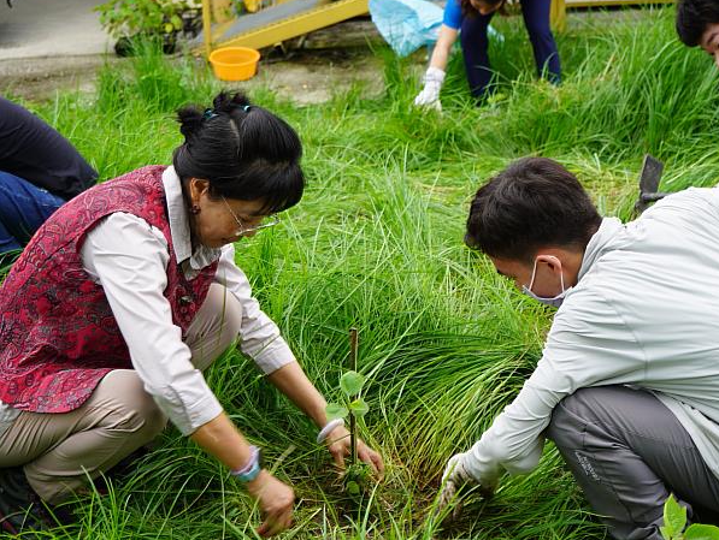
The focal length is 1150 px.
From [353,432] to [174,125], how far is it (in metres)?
2.87

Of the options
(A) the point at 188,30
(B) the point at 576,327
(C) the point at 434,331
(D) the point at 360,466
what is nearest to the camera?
(B) the point at 576,327

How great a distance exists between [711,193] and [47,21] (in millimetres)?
7241

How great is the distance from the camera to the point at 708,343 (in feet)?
7.39

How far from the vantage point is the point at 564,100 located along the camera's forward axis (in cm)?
501

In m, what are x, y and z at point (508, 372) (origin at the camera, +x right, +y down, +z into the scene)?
(0.40, 0.28, 3.10)

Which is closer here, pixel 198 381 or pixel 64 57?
pixel 198 381

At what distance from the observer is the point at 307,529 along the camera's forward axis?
2672 millimetres

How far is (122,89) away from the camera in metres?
5.57

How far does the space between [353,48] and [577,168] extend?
3204 mm

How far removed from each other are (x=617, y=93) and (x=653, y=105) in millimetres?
189

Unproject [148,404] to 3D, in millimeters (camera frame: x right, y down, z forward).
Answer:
(-470, 301, 2585)

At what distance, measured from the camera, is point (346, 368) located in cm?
316

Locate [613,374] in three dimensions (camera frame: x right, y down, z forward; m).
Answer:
(0.51, 0.21, 2.32)

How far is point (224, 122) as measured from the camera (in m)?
2.44

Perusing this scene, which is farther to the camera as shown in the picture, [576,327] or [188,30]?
[188,30]

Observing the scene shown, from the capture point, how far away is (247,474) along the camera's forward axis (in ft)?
7.95

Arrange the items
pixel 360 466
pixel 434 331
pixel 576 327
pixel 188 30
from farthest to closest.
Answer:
1. pixel 188 30
2. pixel 434 331
3. pixel 360 466
4. pixel 576 327

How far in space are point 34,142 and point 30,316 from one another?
137 cm

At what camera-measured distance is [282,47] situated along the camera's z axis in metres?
7.40

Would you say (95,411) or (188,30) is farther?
(188,30)

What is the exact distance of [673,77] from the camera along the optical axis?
4.85 metres
